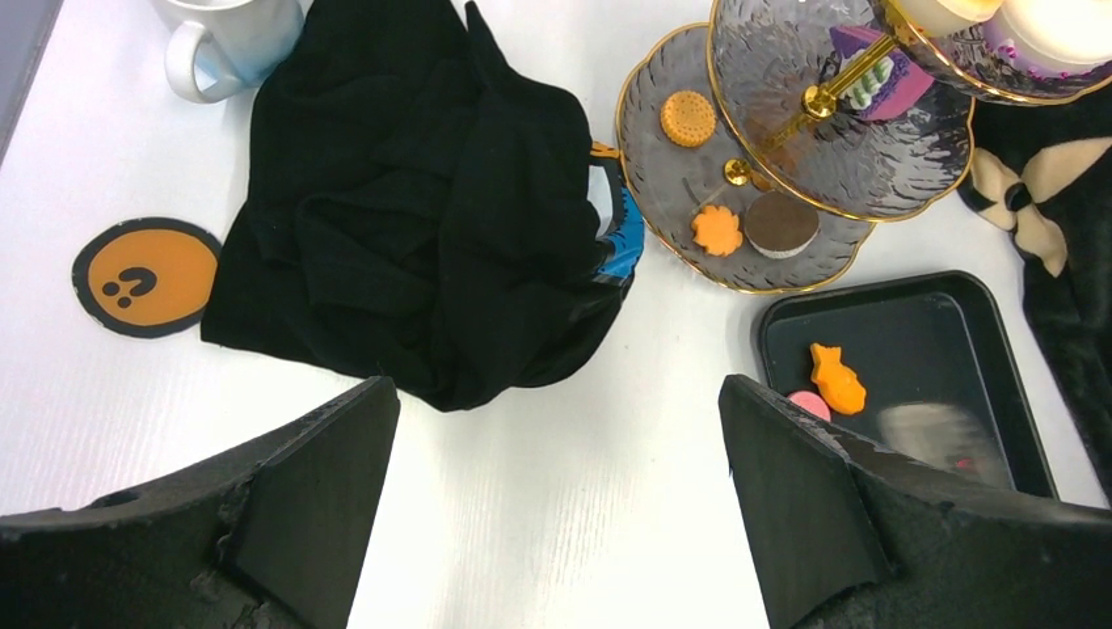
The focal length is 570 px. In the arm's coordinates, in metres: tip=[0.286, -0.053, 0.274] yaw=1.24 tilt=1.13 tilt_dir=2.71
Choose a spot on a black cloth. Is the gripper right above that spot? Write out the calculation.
Black cloth: at (411, 258)
Spot straight below the gripper: (483, 430)
Gap right in the picture ≈ -0.053 m
Gap up in the picture ≈ 0.106 m
Picture right, in the arm's axes = (cos(yaw), sin(yaw)) = (cos(1.24), sin(1.24)) = (0.325, 0.946)
Picture up, in the arm's axes = (-sin(yaw), cos(yaw)) = (-0.946, 0.325)
Move = gap right × picture right + gap up × picture up = -0.053 × (0.325, 0.946) + 0.106 × (-0.946, 0.325) = (-0.118, -0.016) m
New position = tip + move = (0.286, -0.053) + (-0.118, -0.016) = (0.168, -0.069) m
Length of the move = √((-0.118)² + (-0.016)²) = 0.119 m
Lined up (within 0.02 m)? 0.119 ≥ 0.02, so no
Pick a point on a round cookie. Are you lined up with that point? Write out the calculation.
Round cookie: at (689, 121)
Spot straight below the gripper: (483, 430)
Gap right in the picture ≈ 0.162 m
Gap up in the picture ≈ 0.253 m
Picture right, in the arm's axes = (cos(yaw), sin(yaw)) = (cos(1.24), sin(1.24)) = (0.325, 0.946)
Picture up, in the arm's axes = (-sin(yaw), cos(yaw)) = (-0.946, 0.325)
Move = gap right × picture right + gap up × picture up = 0.162 × (0.325, 0.946) + 0.253 × (-0.946, 0.325) = (-0.187, 0.235) m
New position = tip + move = (0.286, -0.053) + (-0.187, 0.235) = (0.099, 0.182) m
Length of the move = √((-0.187)² + 0.235²) = 0.300 m
Lined up (within 0.02 m)? 0.300 ≥ 0.02, so no
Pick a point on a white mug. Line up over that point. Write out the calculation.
White mug: at (234, 38)
Spot straight below the gripper: (483, 430)
Gap right in the picture ≈ -0.170 m
Gap up in the picture ≈ 0.240 m
Picture right, in the arm's axes = (cos(yaw), sin(yaw)) = (cos(1.24), sin(1.24)) = (0.325, 0.946)
Picture up, in the arm's axes = (-sin(yaw), cos(yaw)) = (-0.946, 0.325)
Move = gap right × picture right + gap up × picture up = -0.170 × (0.325, 0.946) + 0.240 × (-0.946, 0.325) = (-0.282, -0.083) m
New position = tip + move = (0.286, -0.053) + (-0.282, -0.083) = (0.004, -0.136) m
Length of the move = √((-0.282)² + (-0.083)²) = 0.294 m
Already lined up (within 0.02 m)? 0.294 ≥ 0.02, so no
